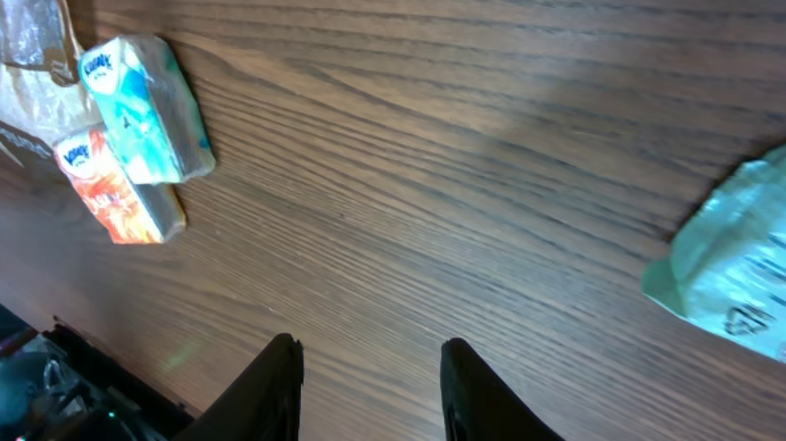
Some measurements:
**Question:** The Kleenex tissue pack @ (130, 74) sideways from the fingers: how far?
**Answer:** 4.7 inches left.

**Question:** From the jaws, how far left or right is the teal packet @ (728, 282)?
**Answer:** 3.9 inches right.

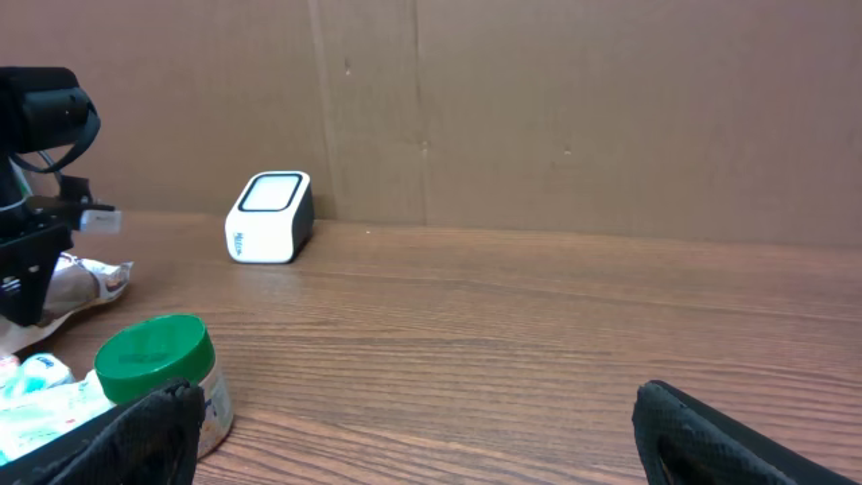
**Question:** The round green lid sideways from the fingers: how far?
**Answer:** 6.7 inches left.

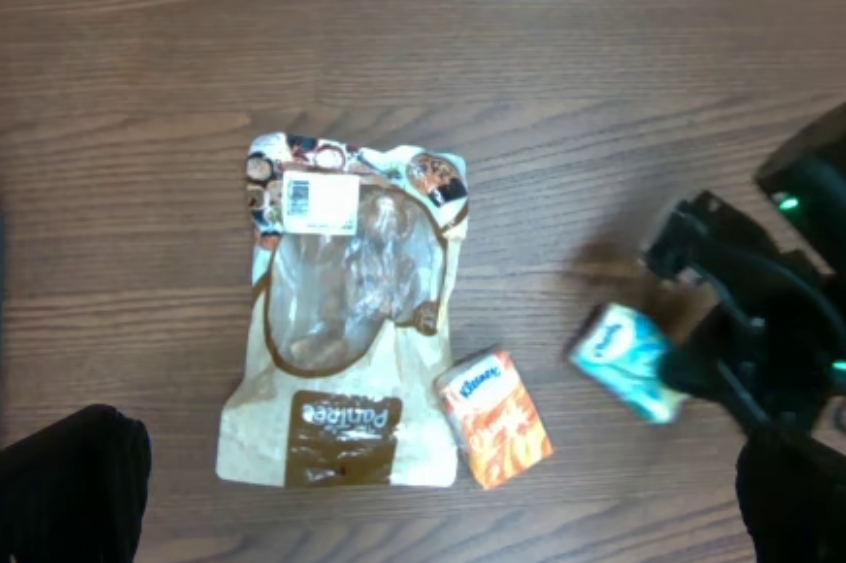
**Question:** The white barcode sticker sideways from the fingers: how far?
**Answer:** 3.1 inches left.

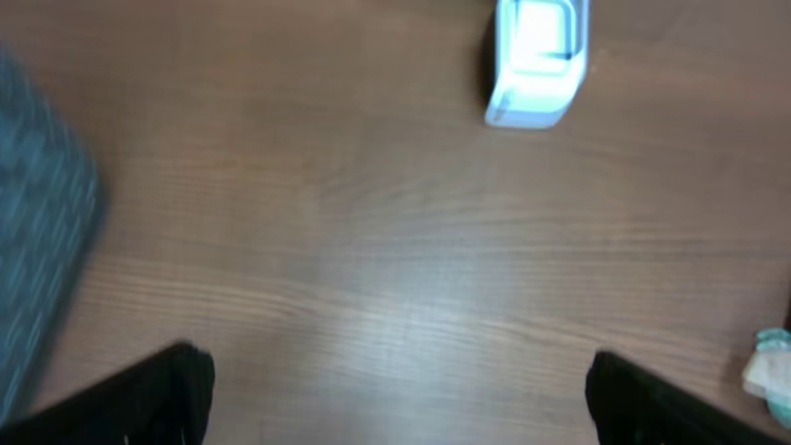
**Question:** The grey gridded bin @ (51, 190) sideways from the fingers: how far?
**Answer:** 9.4 inches left.

